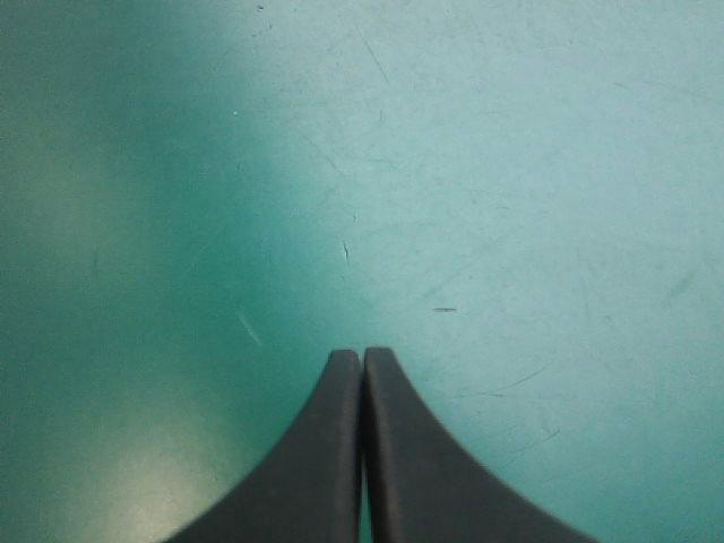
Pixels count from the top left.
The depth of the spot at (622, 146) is 10.3 inches.
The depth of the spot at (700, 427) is 9.0 inches.
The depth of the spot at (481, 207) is 10.1 inches.
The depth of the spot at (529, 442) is 9.1 inches.
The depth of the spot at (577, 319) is 9.5 inches.
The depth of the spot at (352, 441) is 3.3 inches.
